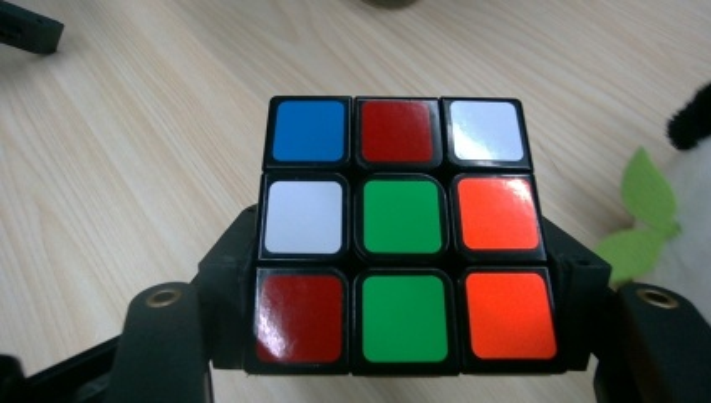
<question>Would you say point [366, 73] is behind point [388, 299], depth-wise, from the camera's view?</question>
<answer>Yes.</answer>
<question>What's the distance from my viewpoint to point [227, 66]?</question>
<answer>228 mm.</answer>
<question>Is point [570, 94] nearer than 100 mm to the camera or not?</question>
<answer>No.</answer>
